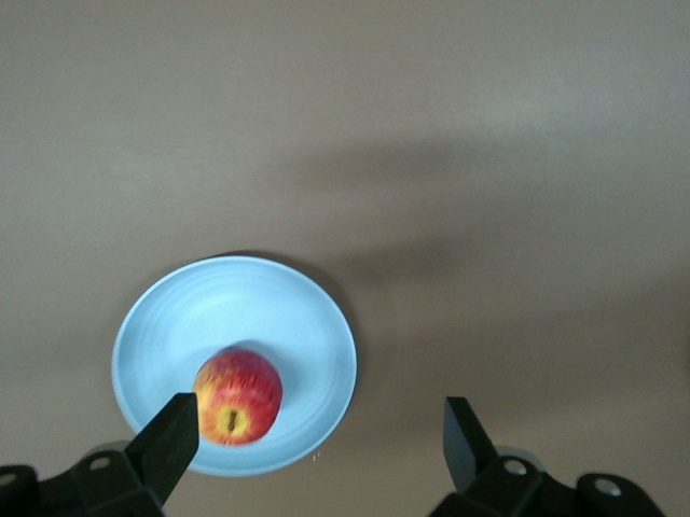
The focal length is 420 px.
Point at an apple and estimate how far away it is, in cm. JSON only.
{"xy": [238, 387], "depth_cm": 31.5}
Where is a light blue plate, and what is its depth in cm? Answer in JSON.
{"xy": [252, 302], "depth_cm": 35.7}
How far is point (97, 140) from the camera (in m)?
0.324
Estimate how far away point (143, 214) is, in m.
0.339
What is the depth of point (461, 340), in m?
0.397
